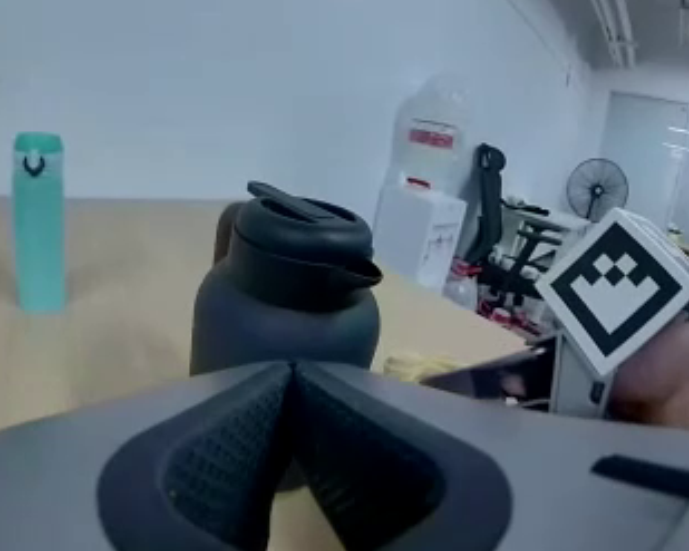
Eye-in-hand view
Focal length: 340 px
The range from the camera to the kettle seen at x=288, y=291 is 8.0 inches.
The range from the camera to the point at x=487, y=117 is 79.7 inches.
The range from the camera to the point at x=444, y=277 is 67.5 inches.
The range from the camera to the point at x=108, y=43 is 24.2 inches.
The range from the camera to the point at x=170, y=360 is 14.3 inches.
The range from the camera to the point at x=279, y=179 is 46.4 inches.
